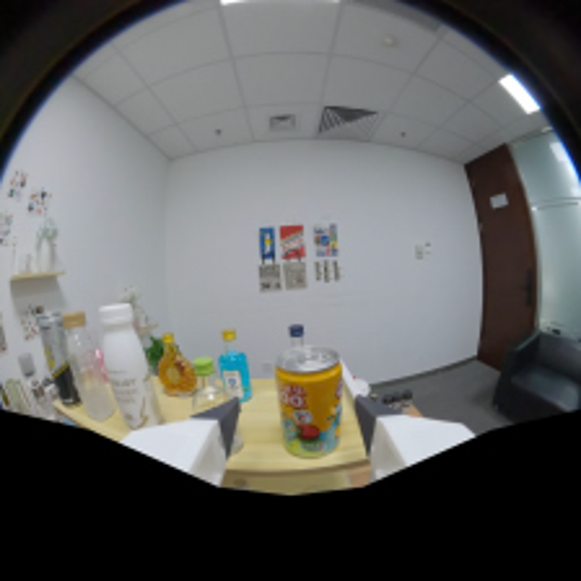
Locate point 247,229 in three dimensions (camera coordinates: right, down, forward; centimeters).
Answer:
(-38.3, -55.9, 194.6)

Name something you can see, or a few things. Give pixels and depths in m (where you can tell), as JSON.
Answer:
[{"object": "clear bottle", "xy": [79, 377]}, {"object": "dark door", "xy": [499, 265]}, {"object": "dark bottle", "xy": [53, 369]}, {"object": "blue bottle", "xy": [234, 367], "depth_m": 0.266}, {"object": "dark chair", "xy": [543, 369]}, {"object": "blue-capped bottle", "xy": [296, 338], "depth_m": 0.277}]

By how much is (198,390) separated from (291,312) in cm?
183.5

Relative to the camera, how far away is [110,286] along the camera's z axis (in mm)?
1149

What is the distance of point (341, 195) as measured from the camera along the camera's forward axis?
1.938 metres

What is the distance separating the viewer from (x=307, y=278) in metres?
1.987

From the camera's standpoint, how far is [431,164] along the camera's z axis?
1917mm

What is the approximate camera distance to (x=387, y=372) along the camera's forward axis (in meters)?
2.080

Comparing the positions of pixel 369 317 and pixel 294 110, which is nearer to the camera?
pixel 294 110

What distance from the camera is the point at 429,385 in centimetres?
191.2

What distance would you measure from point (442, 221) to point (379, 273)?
3.307 feet

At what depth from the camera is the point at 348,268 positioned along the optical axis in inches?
78.23

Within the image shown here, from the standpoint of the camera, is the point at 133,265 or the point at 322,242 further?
the point at 322,242

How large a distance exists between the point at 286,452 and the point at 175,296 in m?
2.112

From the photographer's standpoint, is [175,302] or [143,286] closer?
[143,286]

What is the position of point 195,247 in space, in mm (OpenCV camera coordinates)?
(-877, -412, 1946)

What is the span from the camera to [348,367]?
2062mm

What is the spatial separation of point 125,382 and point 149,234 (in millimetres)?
1928
